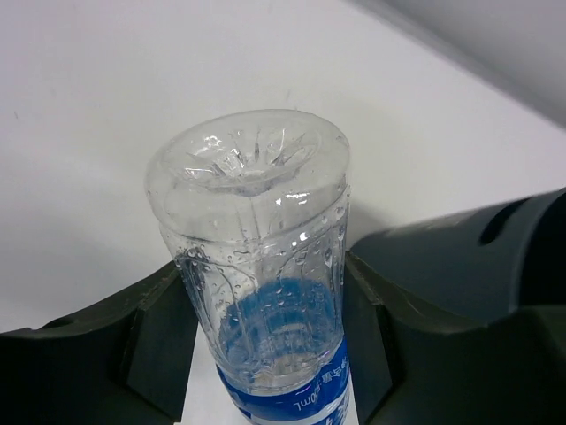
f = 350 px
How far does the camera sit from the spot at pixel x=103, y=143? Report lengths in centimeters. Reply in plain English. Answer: From where the picture was taken, the spot at pixel x=103, y=143 is about 35.1 cm away.
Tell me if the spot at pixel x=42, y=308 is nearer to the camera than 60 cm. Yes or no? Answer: Yes
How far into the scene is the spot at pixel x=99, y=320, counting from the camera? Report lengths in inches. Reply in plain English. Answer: The spot at pixel x=99, y=320 has a depth from the camera of 2.9 in.
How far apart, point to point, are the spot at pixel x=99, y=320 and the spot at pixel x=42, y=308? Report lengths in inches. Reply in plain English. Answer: Between the spot at pixel x=99, y=320 and the spot at pixel x=42, y=308, the distance is 12.3 in.
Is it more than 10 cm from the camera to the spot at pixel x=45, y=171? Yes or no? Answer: Yes
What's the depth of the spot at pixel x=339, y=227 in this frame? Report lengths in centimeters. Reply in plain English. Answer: From the viewpoint of this photo, the spot at pixel x=339, y=227 is 41.9 cm away.
